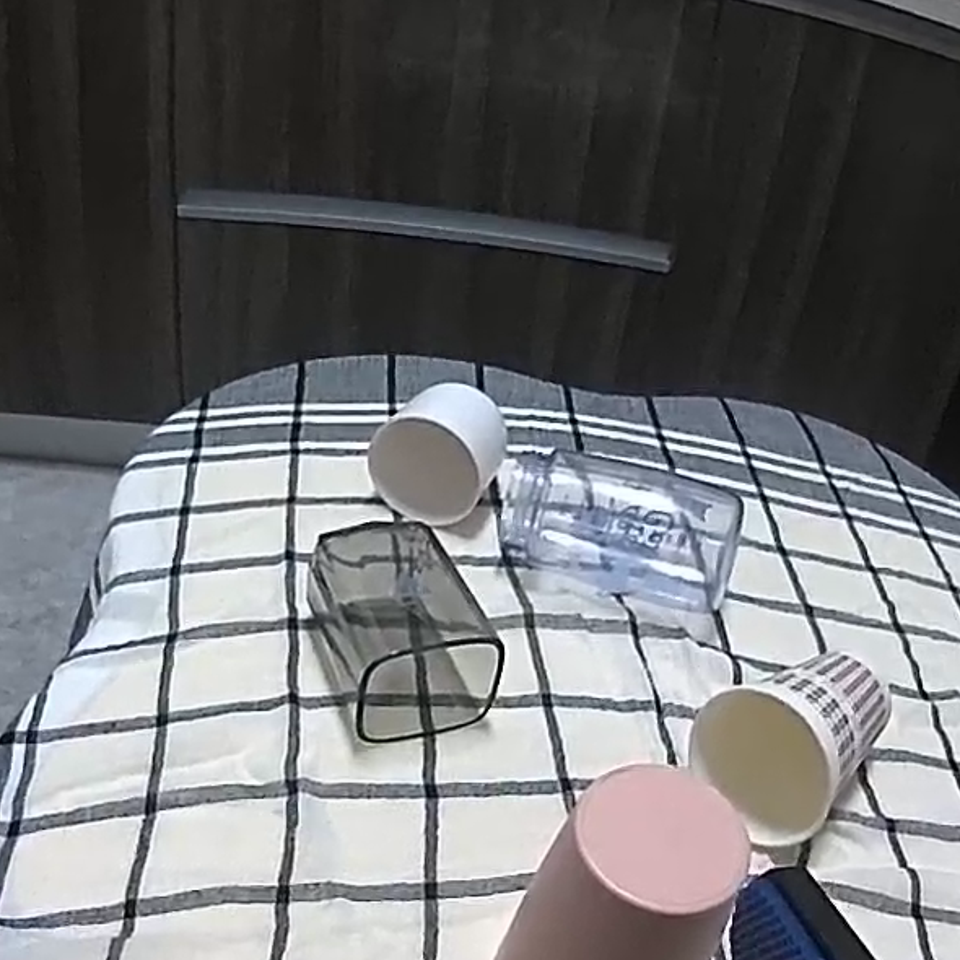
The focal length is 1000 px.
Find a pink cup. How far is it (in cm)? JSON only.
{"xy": [617, 947], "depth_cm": 28.3}
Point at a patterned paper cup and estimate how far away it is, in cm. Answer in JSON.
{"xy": [785, 746], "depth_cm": 39.1}
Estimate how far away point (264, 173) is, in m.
1.094
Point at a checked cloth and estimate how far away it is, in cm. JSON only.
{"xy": [303, 933], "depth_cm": 37.4}
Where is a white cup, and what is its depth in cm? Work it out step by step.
Position in the image: (438, 451)
Edge pixels: (383, 423), (493, 478)
Size in the image = sqrt((493 - 383)**2 + (478 - 423)**2) = 123 px
True size ~ 6.9 cm
Distance = focal length * true size / size in the image = 1000 * 6.9 / 123 = 56.1 cm
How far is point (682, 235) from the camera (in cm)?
107.4
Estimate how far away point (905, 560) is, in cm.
58.1
